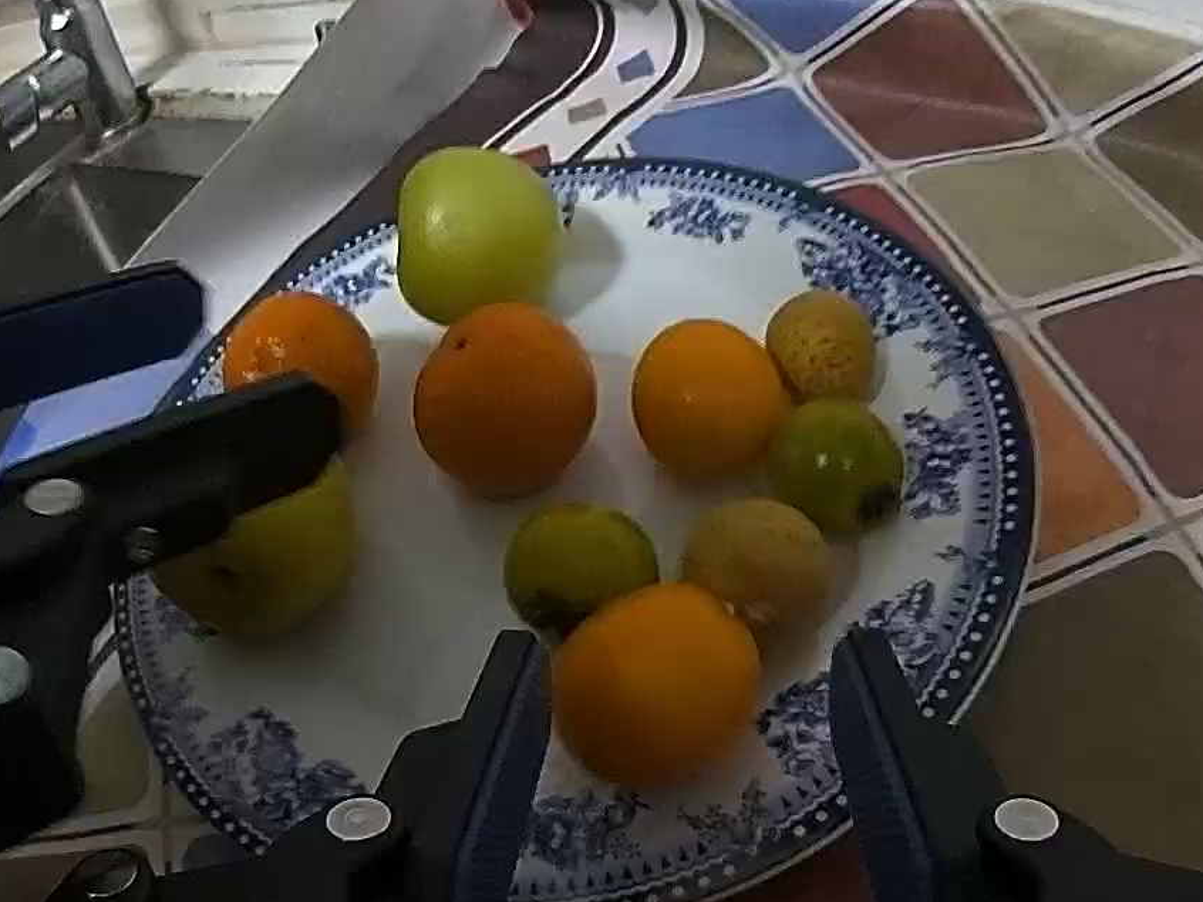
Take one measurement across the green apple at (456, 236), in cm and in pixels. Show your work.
Real size ≈ 4.3 cm
Endpoints: (397, 236), (562, 236)
Apparent size = 562 − 397 = 165 px
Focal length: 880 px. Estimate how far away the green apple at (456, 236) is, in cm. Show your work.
Depth = focal length × real size / apparent size = 880 × 4.3 / 165 = 22.9 cm
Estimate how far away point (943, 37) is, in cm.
28.5
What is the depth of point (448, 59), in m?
0.330
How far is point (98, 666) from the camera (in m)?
0.175
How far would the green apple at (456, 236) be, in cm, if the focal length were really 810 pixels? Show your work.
Depth = focal length × real size / apparent size = 810 × 4.3 / 165 = 21.1 cm
